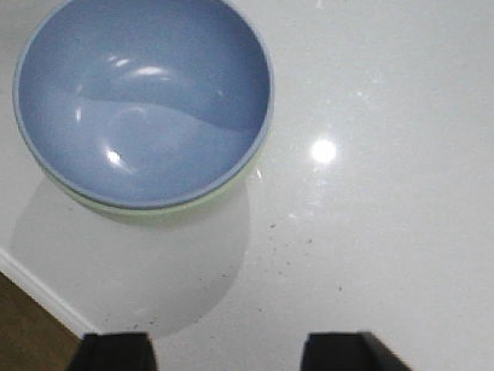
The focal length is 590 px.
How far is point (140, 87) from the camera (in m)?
0.368
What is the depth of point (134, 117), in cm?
36.5
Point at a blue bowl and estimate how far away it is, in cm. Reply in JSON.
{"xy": [144, 75], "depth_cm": 36.8}
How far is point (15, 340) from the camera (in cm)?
109.5
